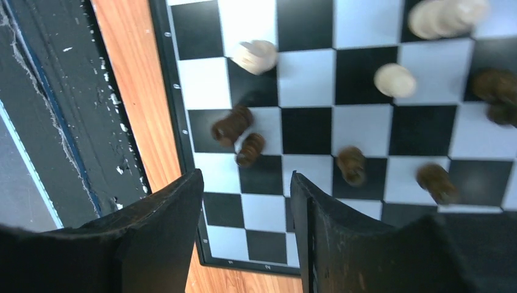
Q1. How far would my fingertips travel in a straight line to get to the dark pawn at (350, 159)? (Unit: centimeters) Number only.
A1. 6.1

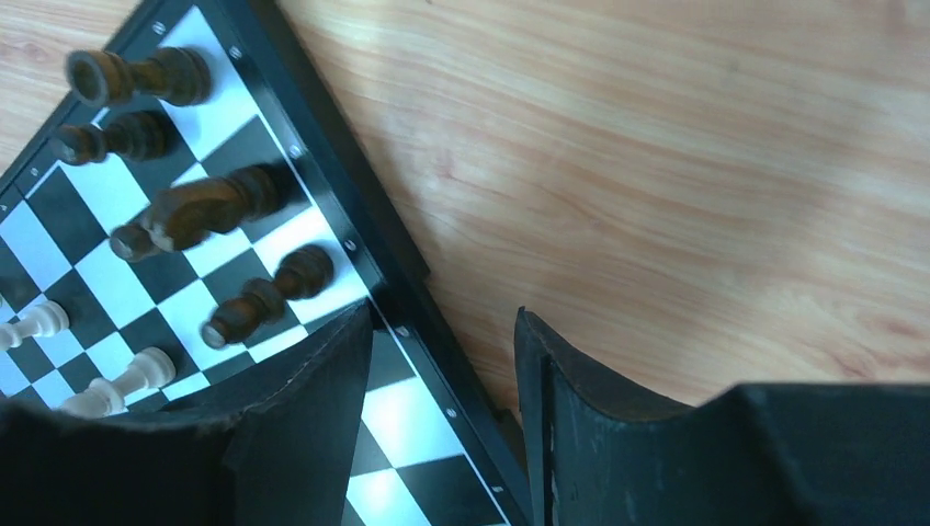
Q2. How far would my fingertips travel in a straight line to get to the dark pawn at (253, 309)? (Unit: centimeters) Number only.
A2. 5.5

